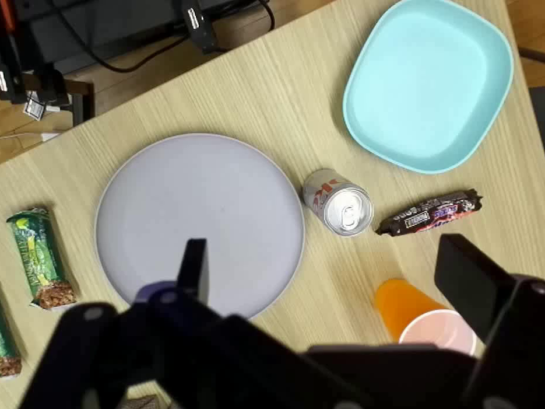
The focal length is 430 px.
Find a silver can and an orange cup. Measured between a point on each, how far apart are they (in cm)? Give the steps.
Silver can: at (339, 200), depth ~ 44.8 cm
Orange cup: at (412, 312), depth ~ 49.7 cm
Difference across the image ~ 16.2 cm
Depth difference = 49.7 - 44.8 = 4.9 cm
Straight-line distance = sqrt(difference across the image**2 + depth difference**2) = sqrt(16.2**2 + 4.9**2) = 16.9 cm
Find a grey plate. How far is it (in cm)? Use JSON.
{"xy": [198, 210], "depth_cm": 54.2}
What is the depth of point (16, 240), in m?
0.517
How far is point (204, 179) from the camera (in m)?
0.532
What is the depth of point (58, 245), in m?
0.543
